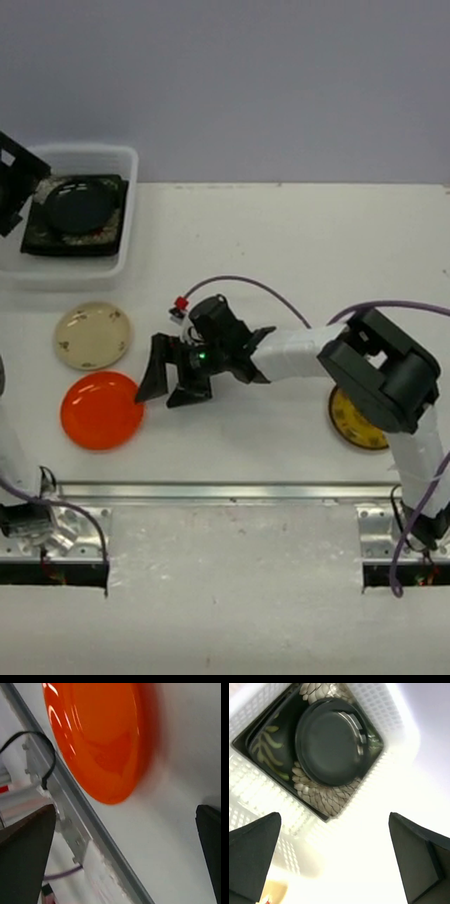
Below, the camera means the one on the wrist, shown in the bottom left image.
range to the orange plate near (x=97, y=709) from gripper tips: 9.2 centimetres
